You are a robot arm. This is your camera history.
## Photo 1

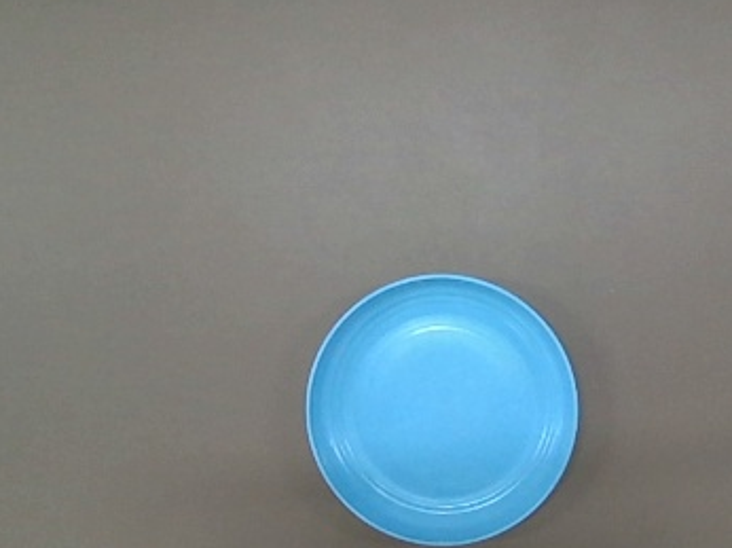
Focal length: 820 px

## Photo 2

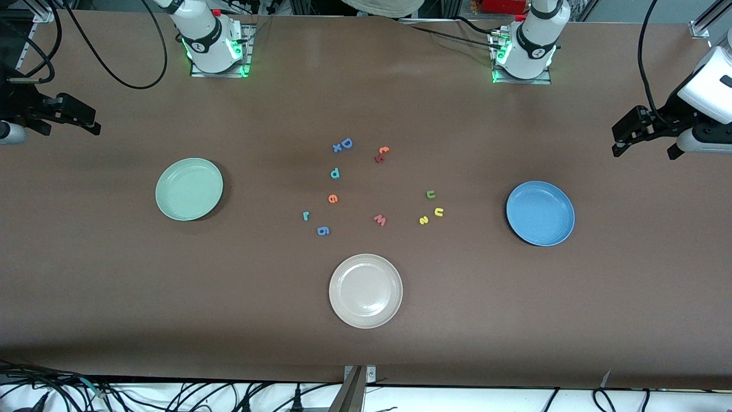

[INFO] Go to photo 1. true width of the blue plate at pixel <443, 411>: 0.20 m
